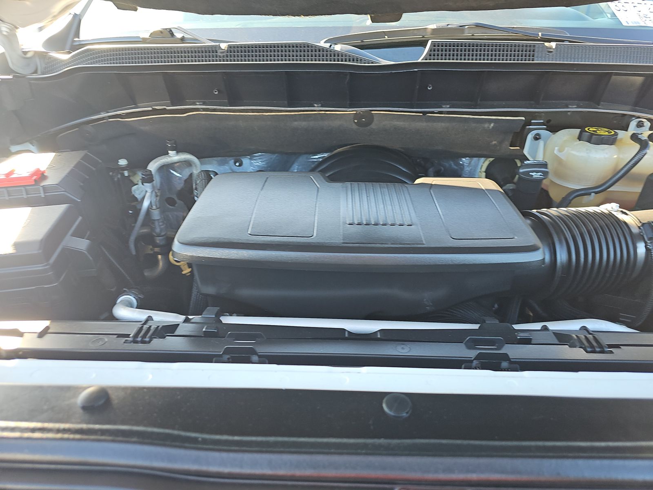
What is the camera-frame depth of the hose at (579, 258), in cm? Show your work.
Edge pixels: (524, 213), (642, 270)
Physical size parallel to the image plane: about 21.2 cm
Size in the image = sqrt((642 - 524)^2 + (270 - 213)^2) = 131 px
Focal length: about 430 px
Distance from the camera = focal length * physical size / size in the image = 430 * 21.2 / 131 = 69.6 cm
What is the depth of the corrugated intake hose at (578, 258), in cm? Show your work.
Edge pixels: (524, 214), (647, 259)
Physical size parallel to the image plane: about 21.2 cm
Size in the image = sqrt((647 - 524)^2 + (259 - 214)^2) = 131 px
Distance from the camera = focal length * physical size / size in the image = 430 * 21.2 / 131 = 69.6 cm
